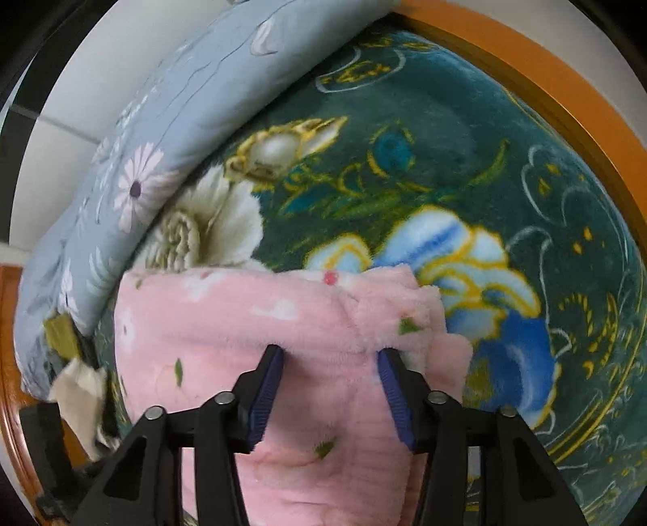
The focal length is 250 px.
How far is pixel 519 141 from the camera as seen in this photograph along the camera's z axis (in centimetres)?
11.8

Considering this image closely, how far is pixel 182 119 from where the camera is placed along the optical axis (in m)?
0.208

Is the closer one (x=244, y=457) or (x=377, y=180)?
(x=244, y=457)

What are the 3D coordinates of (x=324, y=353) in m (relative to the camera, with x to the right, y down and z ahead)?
(-0.002, 0.031, 0.111)

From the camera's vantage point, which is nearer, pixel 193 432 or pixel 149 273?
pixel 193 432

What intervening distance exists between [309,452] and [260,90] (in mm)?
310

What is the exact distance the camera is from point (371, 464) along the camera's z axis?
3.75 inches

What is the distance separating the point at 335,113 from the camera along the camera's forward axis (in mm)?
186

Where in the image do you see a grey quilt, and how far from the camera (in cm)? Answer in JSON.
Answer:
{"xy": [161, 134], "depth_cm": 22.3}

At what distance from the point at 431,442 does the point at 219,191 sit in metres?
0.265

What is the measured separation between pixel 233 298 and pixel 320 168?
0.121m

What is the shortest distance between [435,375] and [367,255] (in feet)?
0.276

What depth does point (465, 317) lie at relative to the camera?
0.416 ft

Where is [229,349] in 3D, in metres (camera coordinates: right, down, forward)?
(-0.052, 0.034, 0.122)

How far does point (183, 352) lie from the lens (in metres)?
0.131

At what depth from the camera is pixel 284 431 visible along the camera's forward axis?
0.105m

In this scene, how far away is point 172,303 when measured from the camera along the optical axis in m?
0.136

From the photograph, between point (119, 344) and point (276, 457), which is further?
point (119, 344)
